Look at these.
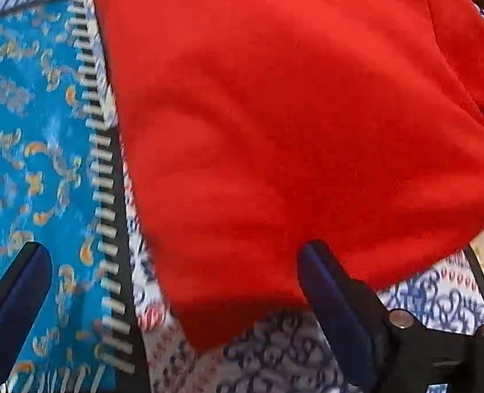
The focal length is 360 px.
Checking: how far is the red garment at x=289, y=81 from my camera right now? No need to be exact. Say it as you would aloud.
five inches
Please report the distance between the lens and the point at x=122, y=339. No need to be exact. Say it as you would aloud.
six inches
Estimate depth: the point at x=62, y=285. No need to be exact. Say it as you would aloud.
six inches
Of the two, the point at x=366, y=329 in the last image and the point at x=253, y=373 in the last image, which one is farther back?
the point at x=253, y=373 in the last image
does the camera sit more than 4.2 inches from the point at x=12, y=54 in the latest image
yes
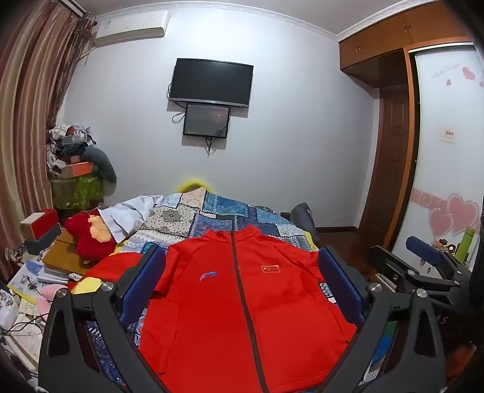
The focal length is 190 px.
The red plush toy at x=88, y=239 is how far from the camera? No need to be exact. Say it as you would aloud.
twenty-one inches
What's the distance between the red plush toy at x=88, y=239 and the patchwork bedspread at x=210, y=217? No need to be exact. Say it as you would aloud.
twenty-four inches
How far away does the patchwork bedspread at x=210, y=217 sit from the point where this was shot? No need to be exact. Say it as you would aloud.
thirty-nine inches
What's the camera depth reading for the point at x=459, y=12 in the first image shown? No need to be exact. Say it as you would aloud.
six inches
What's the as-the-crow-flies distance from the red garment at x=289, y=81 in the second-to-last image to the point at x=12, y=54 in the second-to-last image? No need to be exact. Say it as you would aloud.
eight inches
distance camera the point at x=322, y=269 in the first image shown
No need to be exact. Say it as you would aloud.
four inches
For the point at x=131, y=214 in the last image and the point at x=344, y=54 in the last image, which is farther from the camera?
the point at x=344, y=54 in the last image
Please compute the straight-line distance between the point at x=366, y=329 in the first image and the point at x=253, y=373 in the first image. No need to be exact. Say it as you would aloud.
three inches
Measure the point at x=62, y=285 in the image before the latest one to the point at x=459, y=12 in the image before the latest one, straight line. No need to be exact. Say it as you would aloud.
eleven inches
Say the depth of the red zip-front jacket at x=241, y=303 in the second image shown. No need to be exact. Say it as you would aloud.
seventeen inches
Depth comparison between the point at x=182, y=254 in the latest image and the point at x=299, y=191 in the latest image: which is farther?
the point at x=299, y=191 in the latest image
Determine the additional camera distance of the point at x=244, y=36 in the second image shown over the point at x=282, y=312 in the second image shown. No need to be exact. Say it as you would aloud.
forty-two inches
